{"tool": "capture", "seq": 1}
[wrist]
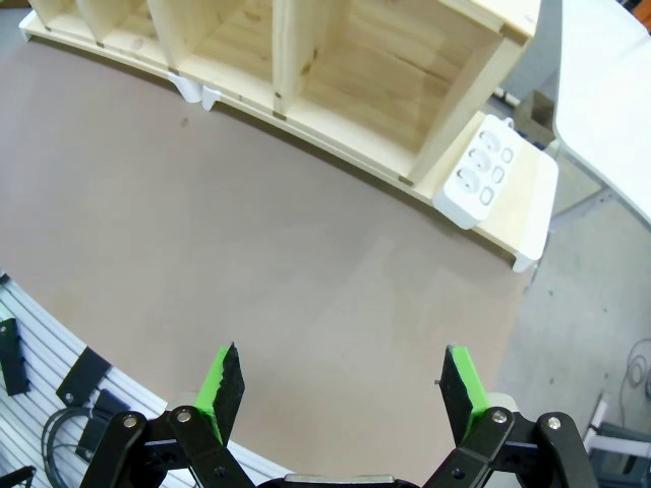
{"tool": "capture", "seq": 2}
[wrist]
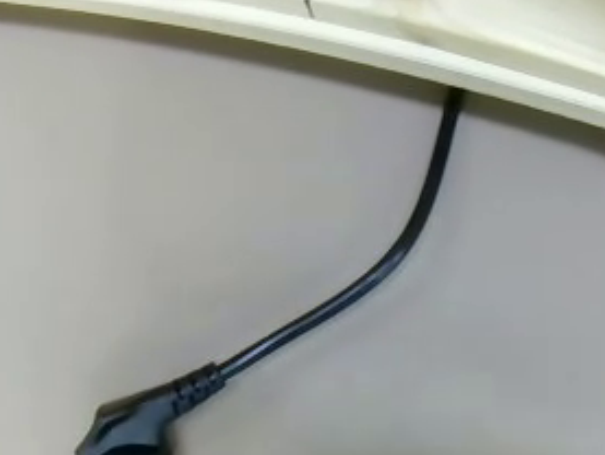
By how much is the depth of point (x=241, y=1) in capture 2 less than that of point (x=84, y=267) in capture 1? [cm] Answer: 16.9 centimeters
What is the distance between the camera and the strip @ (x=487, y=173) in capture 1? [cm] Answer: 45.5 centimeters
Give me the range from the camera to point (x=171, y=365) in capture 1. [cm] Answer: 43.6 centimeters
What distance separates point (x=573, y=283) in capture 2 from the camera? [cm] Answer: 29.6 centimeters
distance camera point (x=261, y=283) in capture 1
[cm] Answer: 47.8 centimeters
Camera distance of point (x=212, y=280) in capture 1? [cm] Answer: 47.1 centimeters
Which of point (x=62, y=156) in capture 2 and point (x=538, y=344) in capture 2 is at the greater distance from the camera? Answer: point (x=62, y=156) in capture 2
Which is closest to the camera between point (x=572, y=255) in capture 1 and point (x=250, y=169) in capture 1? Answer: point (x=250, y=169) in capture 1
